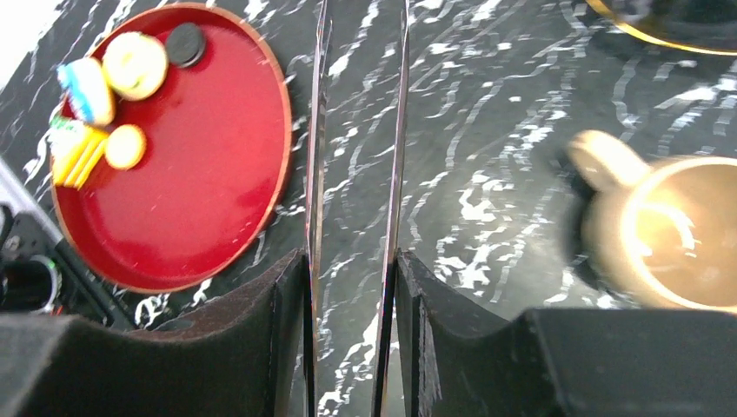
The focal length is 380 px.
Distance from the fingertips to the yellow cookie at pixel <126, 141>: thirty-eight centimetres.
